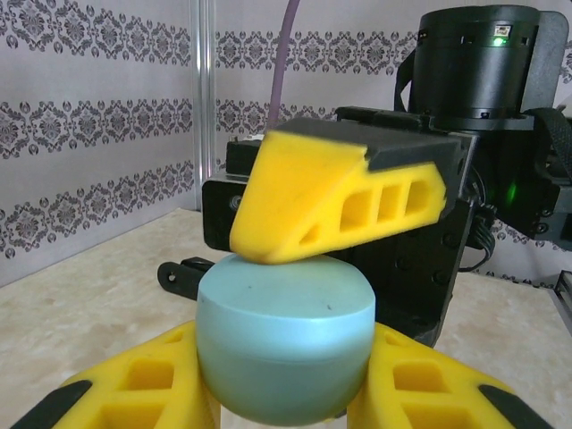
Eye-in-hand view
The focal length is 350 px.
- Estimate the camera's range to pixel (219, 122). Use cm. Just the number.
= 79.0
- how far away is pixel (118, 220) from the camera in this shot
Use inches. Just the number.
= 25.1
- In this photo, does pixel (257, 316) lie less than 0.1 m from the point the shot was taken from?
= Yes.
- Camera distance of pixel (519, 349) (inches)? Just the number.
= 16.1
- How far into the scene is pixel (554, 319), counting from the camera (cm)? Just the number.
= 46.7
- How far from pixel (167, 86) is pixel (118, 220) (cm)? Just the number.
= 27.8
